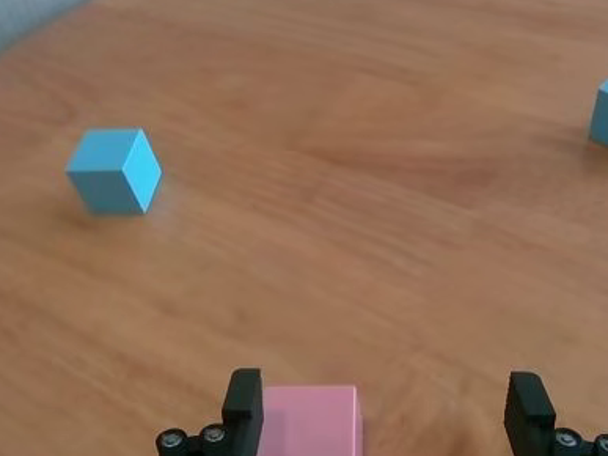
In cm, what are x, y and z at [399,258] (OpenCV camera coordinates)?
(4.2, 1.3, 26.8)

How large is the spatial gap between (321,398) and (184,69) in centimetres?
26.4

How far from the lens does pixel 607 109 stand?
281 millimetres

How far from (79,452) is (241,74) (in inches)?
9.35

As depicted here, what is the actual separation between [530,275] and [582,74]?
0.146 meters

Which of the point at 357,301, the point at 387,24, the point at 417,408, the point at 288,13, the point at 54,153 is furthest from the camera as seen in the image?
the point at 288,13

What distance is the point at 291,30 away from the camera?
0.409 meters

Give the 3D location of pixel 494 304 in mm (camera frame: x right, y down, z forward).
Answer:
(77, 31, 245)

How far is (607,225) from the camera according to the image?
0.261m

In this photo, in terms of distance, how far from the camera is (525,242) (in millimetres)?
263

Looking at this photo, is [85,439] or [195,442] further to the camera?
[85,439]

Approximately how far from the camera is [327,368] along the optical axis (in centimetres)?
23.9

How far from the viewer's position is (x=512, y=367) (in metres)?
0.226

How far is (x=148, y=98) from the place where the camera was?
0.382 metres

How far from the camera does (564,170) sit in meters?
0.287

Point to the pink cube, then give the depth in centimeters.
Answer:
[310,444], 18.8 centimeters

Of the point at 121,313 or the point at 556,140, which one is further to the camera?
the point at 556,140

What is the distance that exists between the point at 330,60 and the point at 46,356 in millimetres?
230
